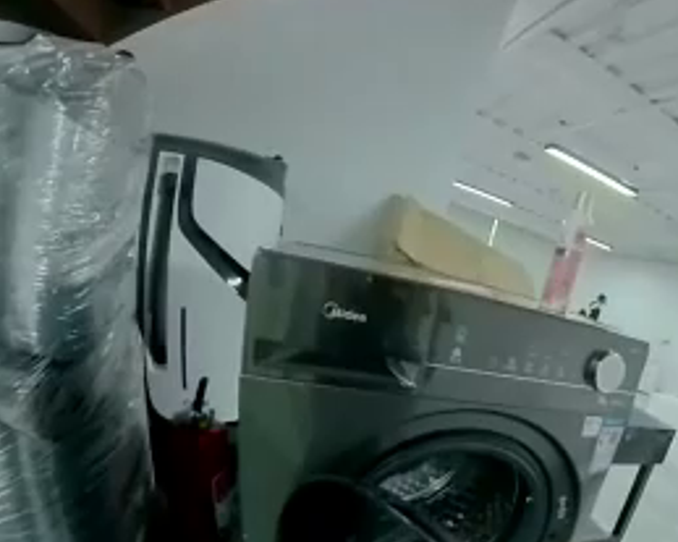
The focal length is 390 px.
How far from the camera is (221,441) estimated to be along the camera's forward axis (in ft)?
3.13

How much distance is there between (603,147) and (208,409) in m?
4.14

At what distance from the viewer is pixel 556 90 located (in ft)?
10.04

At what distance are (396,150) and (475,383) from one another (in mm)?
1556

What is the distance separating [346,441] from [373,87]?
1675 millimetres

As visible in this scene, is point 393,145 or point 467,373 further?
point 393,145

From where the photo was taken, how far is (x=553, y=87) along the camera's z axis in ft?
9.97

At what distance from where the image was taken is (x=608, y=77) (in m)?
2.50

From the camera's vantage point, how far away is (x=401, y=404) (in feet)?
1.53

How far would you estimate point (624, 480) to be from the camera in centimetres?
176.6

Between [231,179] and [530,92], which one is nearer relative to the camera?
[231,179]

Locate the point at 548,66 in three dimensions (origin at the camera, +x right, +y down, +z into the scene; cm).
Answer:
(136.9, -165.0, 278.7)

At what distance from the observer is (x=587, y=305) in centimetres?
478.2

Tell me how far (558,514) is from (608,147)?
4.04 metres

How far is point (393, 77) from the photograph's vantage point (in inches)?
71.72

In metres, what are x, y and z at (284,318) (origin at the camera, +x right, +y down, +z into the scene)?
(-0.060, 0.049, 0.466)

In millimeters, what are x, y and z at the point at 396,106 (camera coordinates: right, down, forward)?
(207, -727, 1841)

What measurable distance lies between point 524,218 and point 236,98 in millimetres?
4464

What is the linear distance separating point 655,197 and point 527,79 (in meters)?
2.29

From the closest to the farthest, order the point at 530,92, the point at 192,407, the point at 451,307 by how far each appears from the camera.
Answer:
the point at 451,307 → the point at 192,407 → the point at 530,92

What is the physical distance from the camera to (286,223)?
1842 mm

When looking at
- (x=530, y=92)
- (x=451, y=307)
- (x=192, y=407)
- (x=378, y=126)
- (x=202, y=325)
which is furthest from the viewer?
(x=530, y=92)
